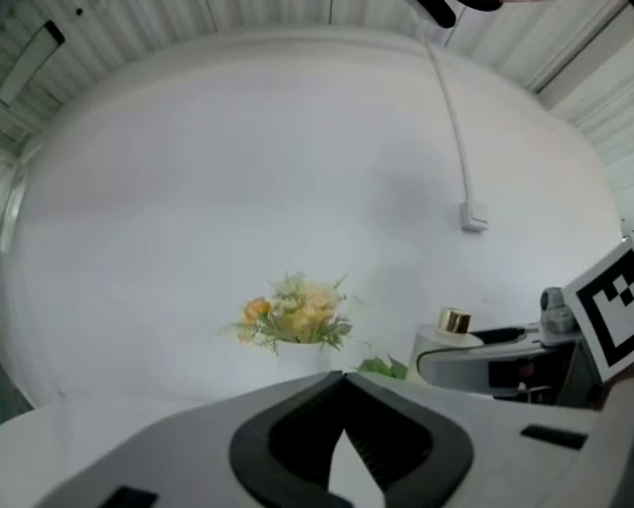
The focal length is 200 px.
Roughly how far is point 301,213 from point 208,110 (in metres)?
0.600

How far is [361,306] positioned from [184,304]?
1.695ft

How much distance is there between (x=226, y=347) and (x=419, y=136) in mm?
943

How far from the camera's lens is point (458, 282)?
20.52 inches

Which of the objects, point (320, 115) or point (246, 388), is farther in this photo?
point (320, 115)

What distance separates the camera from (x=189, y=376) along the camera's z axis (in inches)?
19.58

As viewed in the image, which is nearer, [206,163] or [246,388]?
[246,388]

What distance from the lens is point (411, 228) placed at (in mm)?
557

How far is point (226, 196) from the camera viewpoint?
591 mm

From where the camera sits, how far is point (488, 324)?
49.0 centimetres

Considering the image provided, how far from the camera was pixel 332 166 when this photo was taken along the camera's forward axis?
1.972ft

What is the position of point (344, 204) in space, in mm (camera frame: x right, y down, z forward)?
(77, -146, 575)

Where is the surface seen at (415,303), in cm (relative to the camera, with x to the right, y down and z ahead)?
(28.1, 14.0, 51.3)

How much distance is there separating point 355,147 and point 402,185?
19.6 cm

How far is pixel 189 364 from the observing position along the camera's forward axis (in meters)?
0.504

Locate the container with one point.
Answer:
[455,327]

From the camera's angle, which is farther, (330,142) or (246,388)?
(330,142)

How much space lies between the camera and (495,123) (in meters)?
0.656
